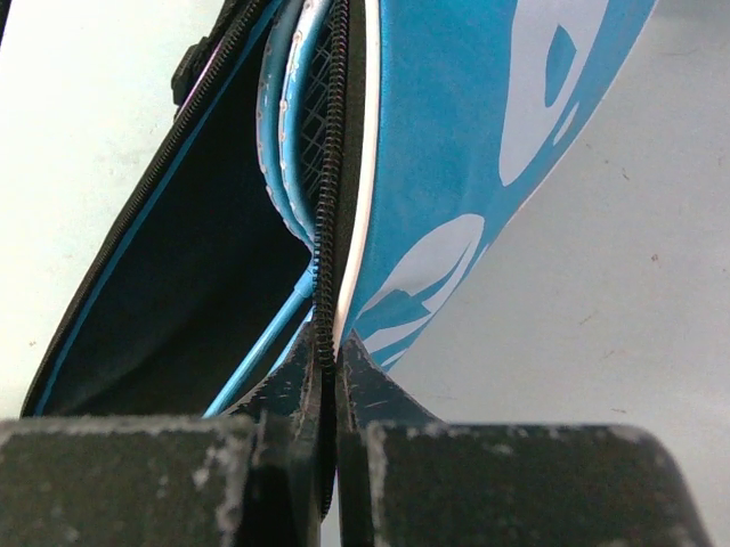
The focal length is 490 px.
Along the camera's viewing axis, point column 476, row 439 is 3.4 cm out.
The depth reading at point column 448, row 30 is 11.8 cm.
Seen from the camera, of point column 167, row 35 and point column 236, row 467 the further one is point column 167, row 35.
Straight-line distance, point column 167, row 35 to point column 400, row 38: 26.3 cm.
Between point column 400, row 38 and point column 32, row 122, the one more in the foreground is point column 400, row 38.
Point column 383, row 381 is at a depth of 9.7 cm.
